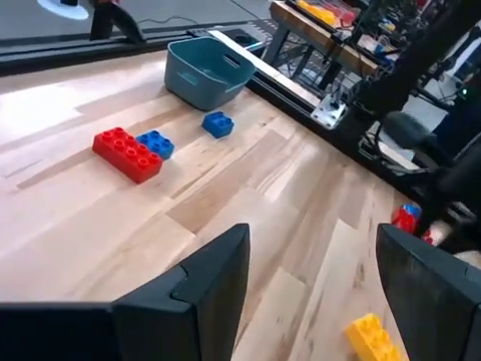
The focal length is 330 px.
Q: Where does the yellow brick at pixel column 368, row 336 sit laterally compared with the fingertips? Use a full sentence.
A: The horizontal offset in the image from the tool tip to the yellow brick at pixel column 368, row 336 is 6.9 cm to the right.
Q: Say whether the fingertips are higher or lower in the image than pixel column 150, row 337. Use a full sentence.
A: The fingertips are higher in the image.
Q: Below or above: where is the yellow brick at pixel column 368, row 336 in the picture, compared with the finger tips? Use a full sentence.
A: The yellow brick at pixel column 368, row 336 appears below the finger tips in the picture.
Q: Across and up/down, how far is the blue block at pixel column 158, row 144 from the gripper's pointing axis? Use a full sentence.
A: Aligning the claw with the blue block at pixel column 158, row 144 in the end effector's frame takes 15.3 cm to the left and 2.7 cm down.
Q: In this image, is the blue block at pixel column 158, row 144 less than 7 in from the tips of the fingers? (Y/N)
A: N
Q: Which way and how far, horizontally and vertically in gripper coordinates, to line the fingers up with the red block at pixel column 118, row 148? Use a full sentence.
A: Aligning the claw with the red block at pixel column 118, row 148 in the gripper's own frame takes 18.2 cm to the left and 2.4 cm down.
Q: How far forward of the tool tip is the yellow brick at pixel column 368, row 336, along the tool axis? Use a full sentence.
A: Along the gripper's pointing direction, the yellow brick at pixel column 368, row 336 lies ahead of the fingertips by 14.9 cm.
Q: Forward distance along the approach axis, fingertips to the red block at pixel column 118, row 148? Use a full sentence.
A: Ignoring sideways offset, the red block at pixel column 118, row 148 is ahead of the fingertips along the gripper's axis by 22.5 cm.
